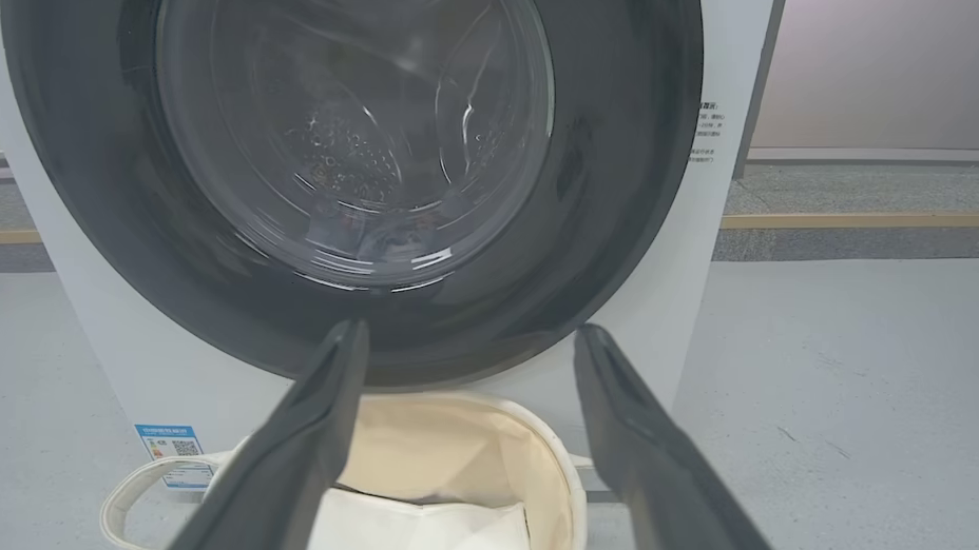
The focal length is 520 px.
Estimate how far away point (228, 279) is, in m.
0.450
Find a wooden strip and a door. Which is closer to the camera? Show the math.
Wooden strip: pixel (924, 220), depth ≈ 115.9 cm
Door: pixel (618, 125), depth ≈ 36.5 cm
Comparison: 36.5 < 115.9
Closer: door
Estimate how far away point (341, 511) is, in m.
0.520
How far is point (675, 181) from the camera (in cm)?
37.9
